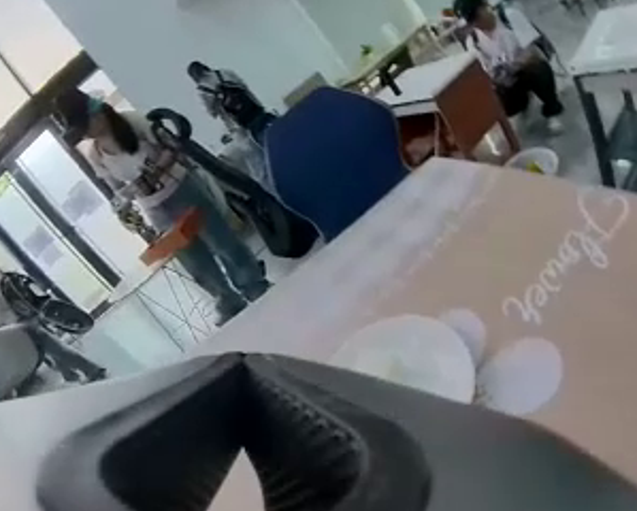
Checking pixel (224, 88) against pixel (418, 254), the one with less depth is pixel (418, 254).
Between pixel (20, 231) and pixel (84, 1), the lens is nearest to pixel (84, 1).
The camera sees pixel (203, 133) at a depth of 3.2 metres.
